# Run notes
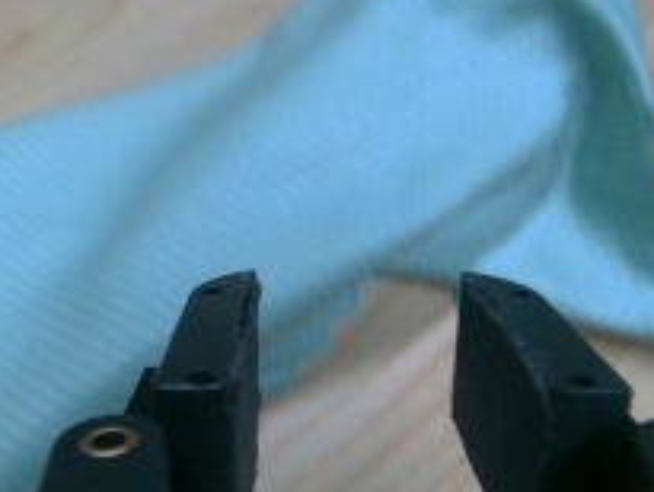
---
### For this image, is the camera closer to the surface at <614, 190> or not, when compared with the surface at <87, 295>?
no

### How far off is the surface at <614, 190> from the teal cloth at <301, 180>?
8.1cm

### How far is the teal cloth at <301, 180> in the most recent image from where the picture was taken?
15.6cm

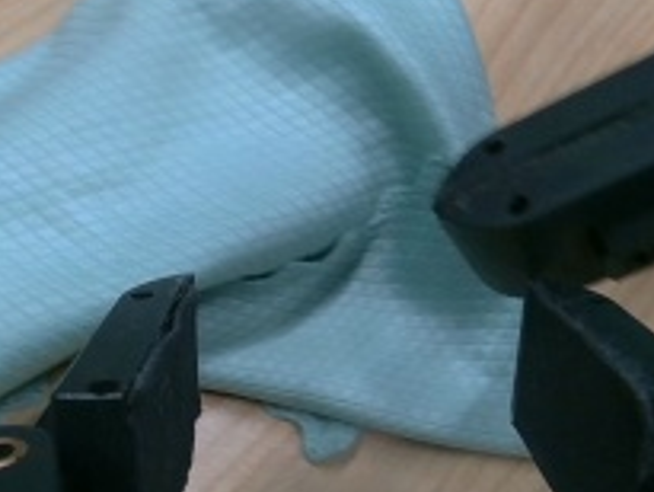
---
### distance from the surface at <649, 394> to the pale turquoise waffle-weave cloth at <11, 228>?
10.9cm

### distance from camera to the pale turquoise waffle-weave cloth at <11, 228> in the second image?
12.7cm

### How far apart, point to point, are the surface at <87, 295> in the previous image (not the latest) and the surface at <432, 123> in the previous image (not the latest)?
8.7cm

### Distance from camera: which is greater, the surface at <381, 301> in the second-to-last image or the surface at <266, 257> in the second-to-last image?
the surface at <381, 301> in the second-to-last image

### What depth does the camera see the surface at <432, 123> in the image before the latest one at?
16.2cm

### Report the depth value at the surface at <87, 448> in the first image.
6.8cm

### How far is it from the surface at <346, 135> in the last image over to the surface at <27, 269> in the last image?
6.7cm

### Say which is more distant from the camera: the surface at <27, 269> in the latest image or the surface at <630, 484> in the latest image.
the surface at <27, 269> in the latest image

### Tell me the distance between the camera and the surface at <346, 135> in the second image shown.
14.2cm

